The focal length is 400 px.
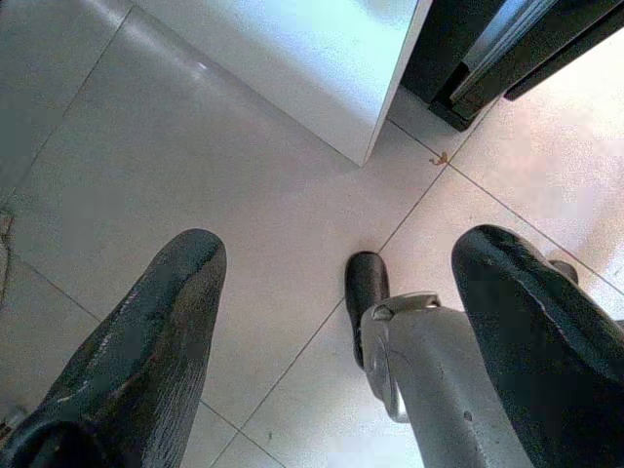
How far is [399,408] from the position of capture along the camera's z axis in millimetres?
314

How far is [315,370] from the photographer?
2.105 feet

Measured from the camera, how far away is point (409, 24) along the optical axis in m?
0.18

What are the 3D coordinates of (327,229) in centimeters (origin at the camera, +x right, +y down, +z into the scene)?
(1.9, -0.6, 63.5)

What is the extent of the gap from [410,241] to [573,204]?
257 millimetres

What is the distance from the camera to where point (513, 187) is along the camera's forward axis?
2.026 ft

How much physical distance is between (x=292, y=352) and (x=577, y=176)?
0.53 m

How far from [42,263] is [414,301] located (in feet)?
2.16

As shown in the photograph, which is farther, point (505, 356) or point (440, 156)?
point (440, 156)

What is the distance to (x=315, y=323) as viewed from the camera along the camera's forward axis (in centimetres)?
64.0

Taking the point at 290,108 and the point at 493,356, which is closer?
the point at 493,356

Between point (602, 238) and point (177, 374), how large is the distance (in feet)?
2.35

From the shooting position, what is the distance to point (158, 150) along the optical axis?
654 mm

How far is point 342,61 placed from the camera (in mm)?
263

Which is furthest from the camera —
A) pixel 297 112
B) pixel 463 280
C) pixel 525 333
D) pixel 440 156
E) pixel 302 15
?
pixel 440 156

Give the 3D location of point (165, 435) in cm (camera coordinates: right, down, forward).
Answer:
(-2.5, 3.4, 6.7)

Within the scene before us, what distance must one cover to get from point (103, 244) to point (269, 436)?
1.390ft

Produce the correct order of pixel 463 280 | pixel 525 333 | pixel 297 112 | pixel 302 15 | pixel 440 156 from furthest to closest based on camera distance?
1. pixel 440 156
2. pixel 297 112
3. pixel 302 15
4. pixel 463 280
5. pixel 525 333

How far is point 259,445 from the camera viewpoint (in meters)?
0.66

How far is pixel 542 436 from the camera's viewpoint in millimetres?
70

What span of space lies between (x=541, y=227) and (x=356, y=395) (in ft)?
1.29

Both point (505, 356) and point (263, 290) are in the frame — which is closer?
point (505, 356)

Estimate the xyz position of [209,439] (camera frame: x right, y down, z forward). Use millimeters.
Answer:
(-178, 345, 663)
